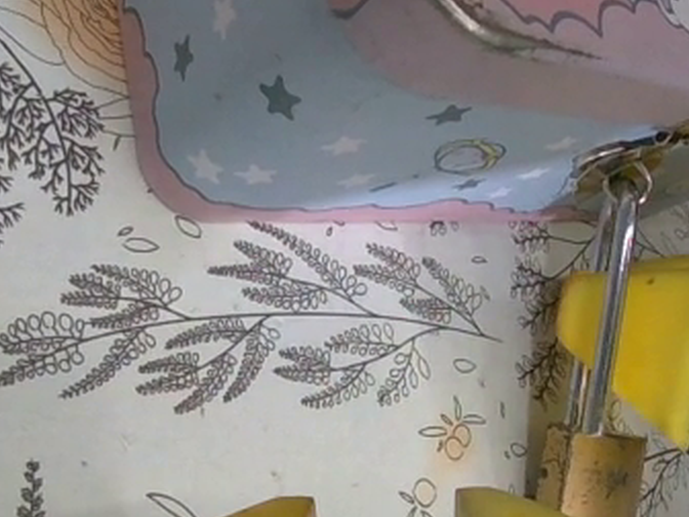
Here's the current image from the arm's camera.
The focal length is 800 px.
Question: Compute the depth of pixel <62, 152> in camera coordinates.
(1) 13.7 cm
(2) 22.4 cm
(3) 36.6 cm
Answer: (1) 13.7 cm

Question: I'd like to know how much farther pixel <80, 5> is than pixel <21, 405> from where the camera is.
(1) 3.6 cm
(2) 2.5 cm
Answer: (2) 2.5 cm

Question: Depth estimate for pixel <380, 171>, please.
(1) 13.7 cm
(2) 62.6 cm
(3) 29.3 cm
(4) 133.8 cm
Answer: (1) 13.7 cm

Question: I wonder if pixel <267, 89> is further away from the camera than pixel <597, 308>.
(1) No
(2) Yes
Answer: (1) No

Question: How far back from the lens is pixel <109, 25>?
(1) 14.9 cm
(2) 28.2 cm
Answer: (1) 14.9 cm

